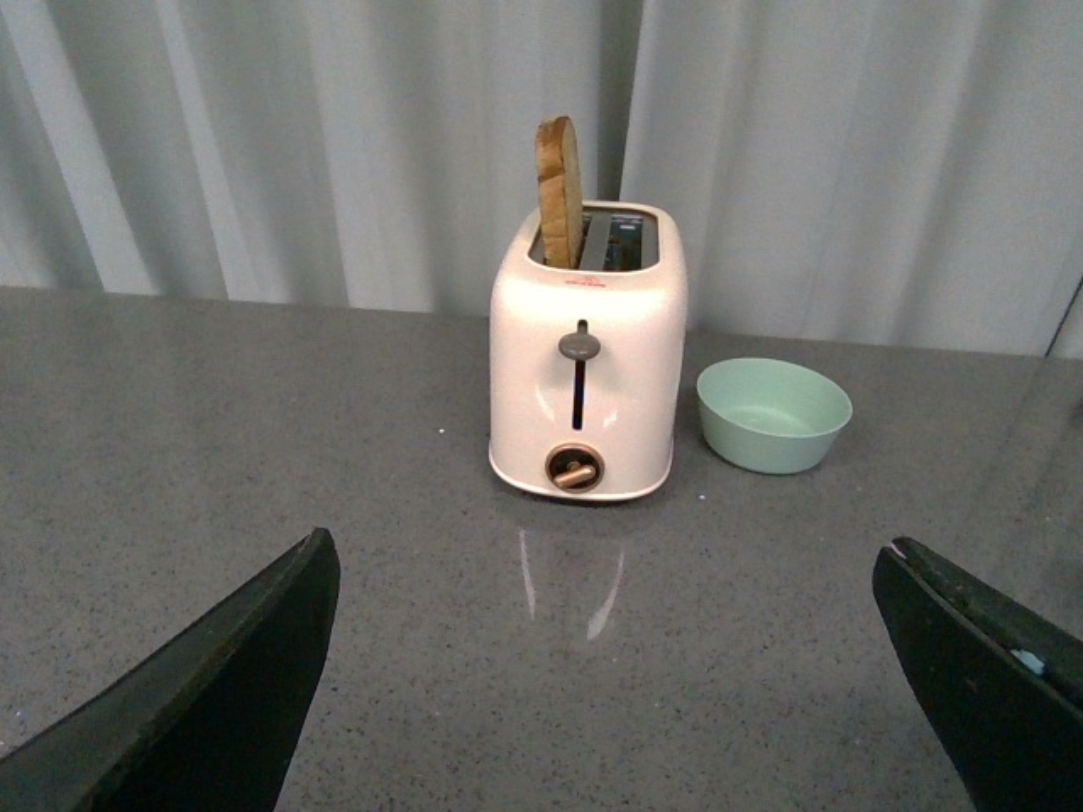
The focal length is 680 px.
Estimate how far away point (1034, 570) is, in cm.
43.2
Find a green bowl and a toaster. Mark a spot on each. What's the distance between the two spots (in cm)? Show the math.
Green bowl: at (772, 415), depth ≈ 58.5 cm
Toaster: at (584, 339), depth ≈ 38.5 cm
Difference across the image ≈ 18.1 cm
Depth difference = 58.5 - 38.5 = 20.0 cm
Total distance = sqrt(difference across the image^2 + depth difference^2) = sqrt(18.1^2 + 20.0^2) = 27.0 cm
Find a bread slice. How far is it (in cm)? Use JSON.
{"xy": [554, 144], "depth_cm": 43.2}
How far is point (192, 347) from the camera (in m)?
0.695
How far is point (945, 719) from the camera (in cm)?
8.5
